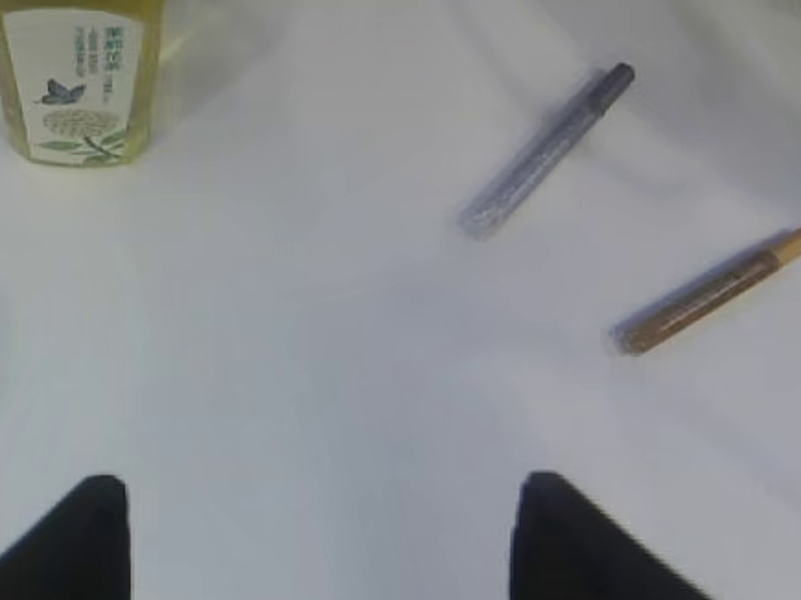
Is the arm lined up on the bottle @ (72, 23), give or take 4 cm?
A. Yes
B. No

B

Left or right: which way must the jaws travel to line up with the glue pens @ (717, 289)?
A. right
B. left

A

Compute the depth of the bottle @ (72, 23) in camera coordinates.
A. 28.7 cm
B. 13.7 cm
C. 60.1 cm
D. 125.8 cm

A

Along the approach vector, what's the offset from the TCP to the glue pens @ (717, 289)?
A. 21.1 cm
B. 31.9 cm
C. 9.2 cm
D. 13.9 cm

B

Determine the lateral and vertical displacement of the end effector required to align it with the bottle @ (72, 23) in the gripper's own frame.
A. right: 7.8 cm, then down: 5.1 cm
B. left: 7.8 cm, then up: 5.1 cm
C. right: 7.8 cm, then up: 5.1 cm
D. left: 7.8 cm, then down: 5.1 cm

B

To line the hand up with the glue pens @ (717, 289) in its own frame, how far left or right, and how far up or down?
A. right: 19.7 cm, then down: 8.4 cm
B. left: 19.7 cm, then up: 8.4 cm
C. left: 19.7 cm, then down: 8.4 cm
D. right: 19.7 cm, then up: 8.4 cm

A

